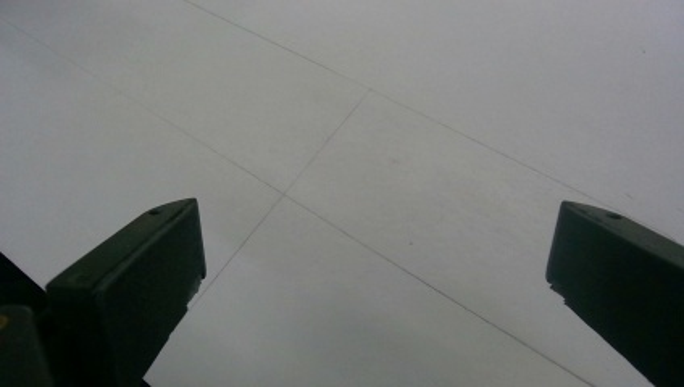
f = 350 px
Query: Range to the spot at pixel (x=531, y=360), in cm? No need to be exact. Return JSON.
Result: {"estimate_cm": 16}
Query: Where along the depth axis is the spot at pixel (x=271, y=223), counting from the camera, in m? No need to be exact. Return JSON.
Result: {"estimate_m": 0.19}
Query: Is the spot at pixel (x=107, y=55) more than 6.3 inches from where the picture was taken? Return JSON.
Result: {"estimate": true}
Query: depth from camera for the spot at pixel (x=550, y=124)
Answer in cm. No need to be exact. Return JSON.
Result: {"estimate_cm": 22}
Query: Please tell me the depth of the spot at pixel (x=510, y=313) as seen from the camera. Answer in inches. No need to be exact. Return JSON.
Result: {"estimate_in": 7}
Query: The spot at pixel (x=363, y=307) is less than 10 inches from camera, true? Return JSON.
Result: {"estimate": true}
